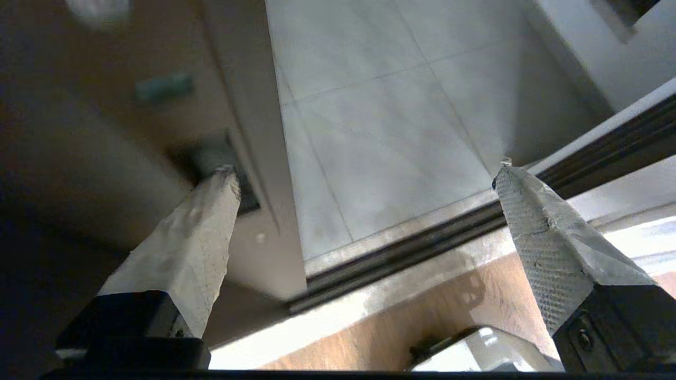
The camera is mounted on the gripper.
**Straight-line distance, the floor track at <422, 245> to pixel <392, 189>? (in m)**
0.24 m

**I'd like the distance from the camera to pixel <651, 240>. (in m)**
1.01 m

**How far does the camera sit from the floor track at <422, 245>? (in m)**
1.29 m

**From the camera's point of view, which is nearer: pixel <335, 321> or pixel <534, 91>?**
pixel <335, 321>

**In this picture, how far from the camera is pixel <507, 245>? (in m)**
1.29 m

